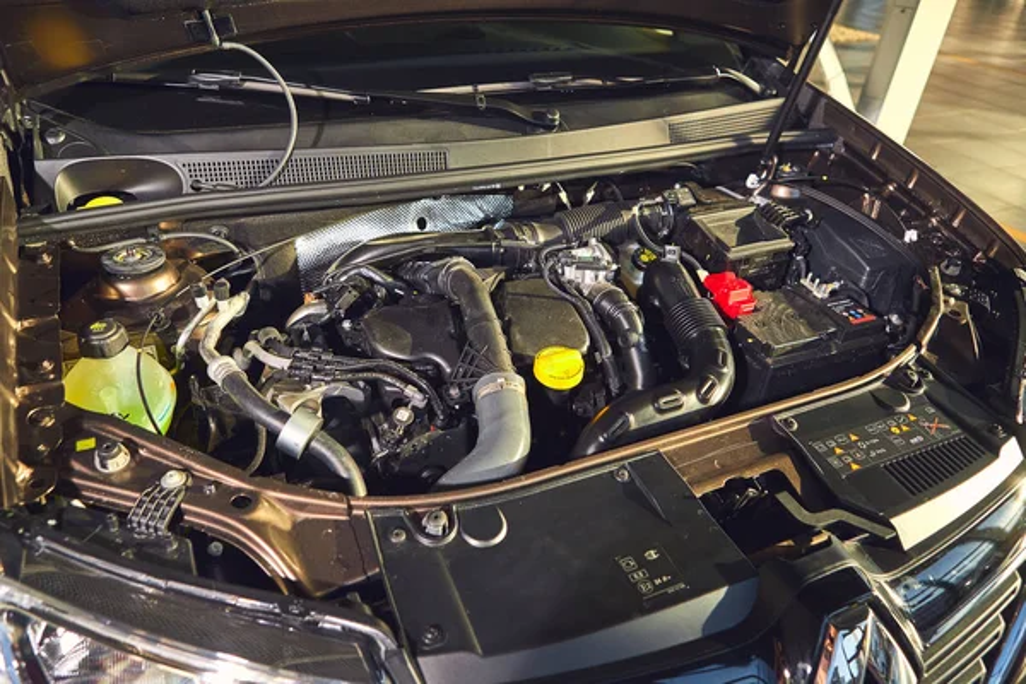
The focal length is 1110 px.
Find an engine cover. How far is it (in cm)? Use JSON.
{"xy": [414, 332], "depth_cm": 152.8}
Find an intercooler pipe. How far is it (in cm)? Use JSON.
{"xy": [489, 240], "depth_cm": 168.8}
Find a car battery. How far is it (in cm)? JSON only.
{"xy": [804, 344], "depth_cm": 156.8}
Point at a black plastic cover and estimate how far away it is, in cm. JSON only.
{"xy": [893, 445], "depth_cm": 142.8}
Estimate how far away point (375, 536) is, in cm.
124.9
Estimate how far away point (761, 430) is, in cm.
143.4
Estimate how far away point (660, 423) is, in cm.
144.1
